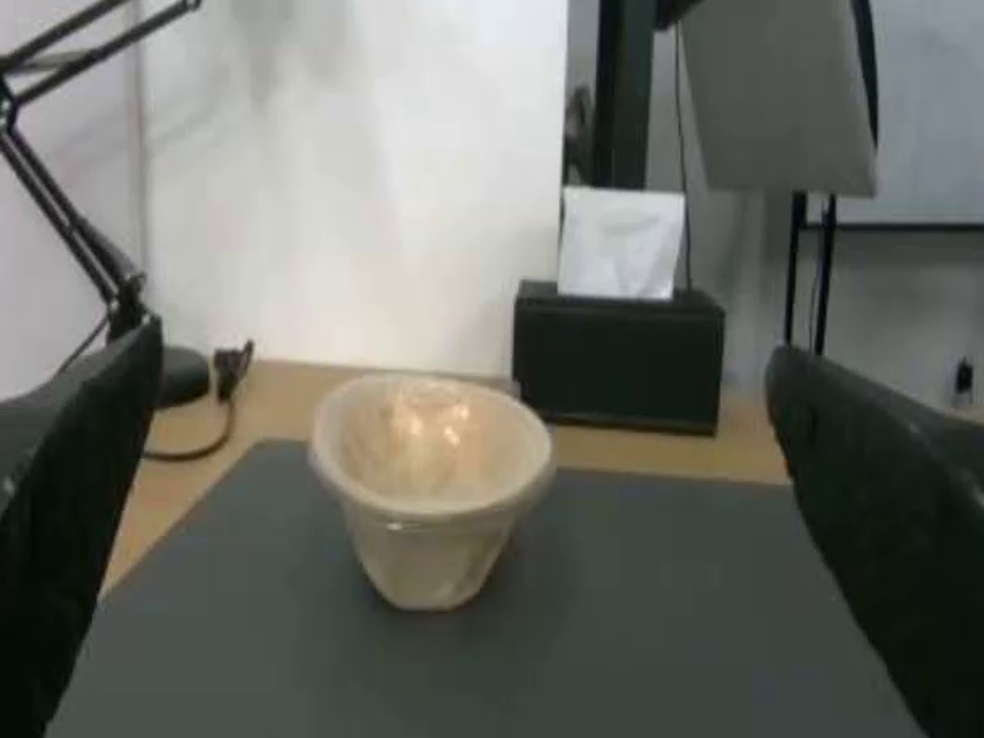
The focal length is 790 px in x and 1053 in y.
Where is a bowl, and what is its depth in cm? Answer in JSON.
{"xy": [432, 462], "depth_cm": 56.4}
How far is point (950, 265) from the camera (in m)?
2.592
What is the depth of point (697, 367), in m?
0.742
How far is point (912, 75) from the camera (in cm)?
239.1
